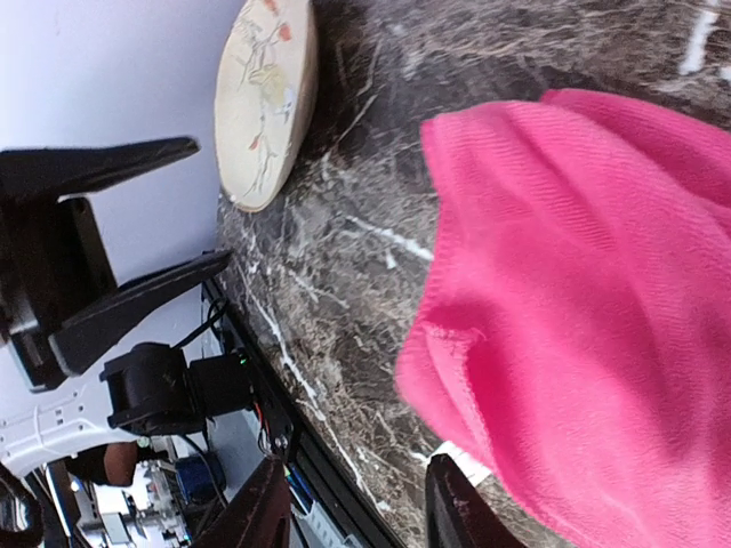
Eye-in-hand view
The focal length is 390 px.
Relative to the claw's center line in the wrist camera, how far up or down is the pink towel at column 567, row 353 in centimeters? No need to be exact. Digits only. Count up as positive.
Answer:
+1
Along the viewing direction, how far away is the pink towel in centimeters? No need to be exact. Digits only.
Answer:
12
What's the horizontal offset of the pink towel from the tool tip in this view in centimeters? No need to be exact. Digits only. Count right as positive.
Answer:
+7
